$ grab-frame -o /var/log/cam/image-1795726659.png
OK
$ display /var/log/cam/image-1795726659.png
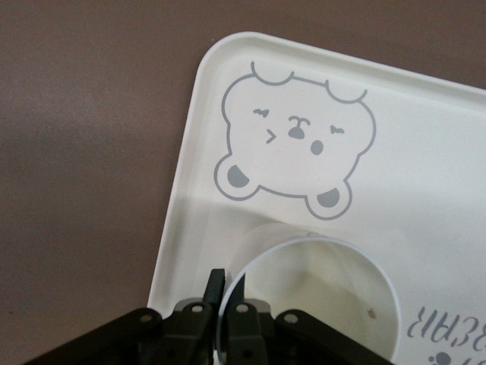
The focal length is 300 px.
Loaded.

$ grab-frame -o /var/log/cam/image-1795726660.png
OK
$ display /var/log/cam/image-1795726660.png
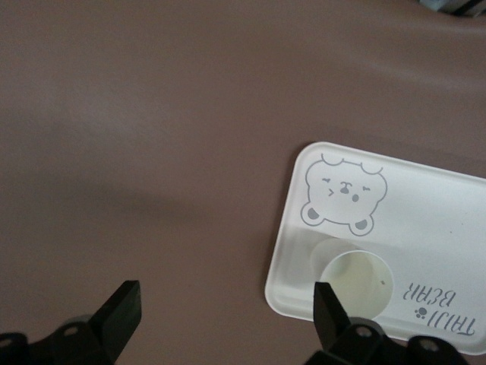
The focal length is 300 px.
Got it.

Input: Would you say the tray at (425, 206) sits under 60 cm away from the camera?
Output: Yes.
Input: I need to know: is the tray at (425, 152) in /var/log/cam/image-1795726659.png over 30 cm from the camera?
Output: No.
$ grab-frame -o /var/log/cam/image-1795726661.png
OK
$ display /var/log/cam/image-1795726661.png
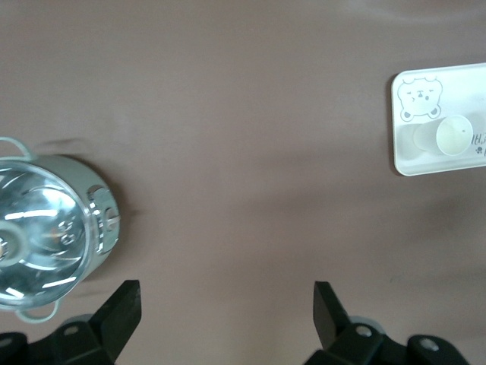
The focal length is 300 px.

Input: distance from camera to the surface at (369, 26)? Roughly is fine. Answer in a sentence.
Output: The surface at (369, 26) has a depth from the camera of 60 cm.
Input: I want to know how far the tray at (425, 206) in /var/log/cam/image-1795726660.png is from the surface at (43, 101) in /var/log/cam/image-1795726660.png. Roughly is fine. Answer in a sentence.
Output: As the crow flies, the tray at (425, 206) in /var/log/cam/image-1795726660.png to the surface at (43, 101) in /var/log/cam/image-1795726660.png is 49 cm.
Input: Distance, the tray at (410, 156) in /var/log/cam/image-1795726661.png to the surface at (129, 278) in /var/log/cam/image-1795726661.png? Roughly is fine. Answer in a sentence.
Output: The vector from the tray at (410, 156) in /var/log/cam/image-1795726661.png to the surface at (129, 278) in /var/log/cam/image-1795726661.png has a length of 66 cm.
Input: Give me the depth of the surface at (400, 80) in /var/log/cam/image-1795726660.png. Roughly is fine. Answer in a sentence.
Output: The scene depth at the surface at (400, 80) in /var/log/cam/image-1795726660.png is 35 cm.
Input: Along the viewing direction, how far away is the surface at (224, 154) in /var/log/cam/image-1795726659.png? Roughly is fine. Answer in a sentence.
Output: The distance between the lens and the surface at (224, 154) in /var/log/cam/image-1795726659.png is 19 cm.
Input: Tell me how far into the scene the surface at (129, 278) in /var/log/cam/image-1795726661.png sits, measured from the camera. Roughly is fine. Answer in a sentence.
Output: In camera coordinates, the surface at (129, 278) in /var/log/cam/image-1795726661.png has a depth of 62 cm.
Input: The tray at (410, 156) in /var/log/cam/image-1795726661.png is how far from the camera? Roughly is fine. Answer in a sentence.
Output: The range from the camera to the tray at (410, 156) in /var/log/cam/image-1795726661.png is 64 cm.
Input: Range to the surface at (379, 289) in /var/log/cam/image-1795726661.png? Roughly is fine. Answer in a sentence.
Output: The z-distance from the camera to the surface at (379, 289) in /var/log/cam/image-1795726661.png is 68 cm.
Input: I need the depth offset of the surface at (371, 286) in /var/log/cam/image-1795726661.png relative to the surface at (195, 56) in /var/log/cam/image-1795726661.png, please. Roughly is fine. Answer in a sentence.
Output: Along the depth axis, the surface at (371, 286) in /var/log/cam/image-1795726661.png lies beyond the surface at (195, 56) in /var/log/cam/image-1795726661.png by 10 cm.
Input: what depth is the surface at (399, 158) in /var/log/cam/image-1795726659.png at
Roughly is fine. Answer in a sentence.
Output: The surface at (399, 158) in /var/log/cam/image-1795726659.png has a depth from the camera of 20 cm.
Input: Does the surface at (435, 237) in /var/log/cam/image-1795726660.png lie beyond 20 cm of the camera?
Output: Yes.
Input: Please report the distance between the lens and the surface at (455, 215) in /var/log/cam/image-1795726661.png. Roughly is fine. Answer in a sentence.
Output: Looking through the camera, the surface at (455, 215) in /var/log/cam/image-1795726661.png is about 68 cm away.
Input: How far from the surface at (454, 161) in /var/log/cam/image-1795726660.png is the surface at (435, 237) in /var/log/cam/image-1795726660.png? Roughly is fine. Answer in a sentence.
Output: The vector from the surface at (435, 237) in /var/log/cam/image-1795726660.png to the surface at (454, 161) in /var/log/cam/image-1795726660.png has a length of 10 cm.
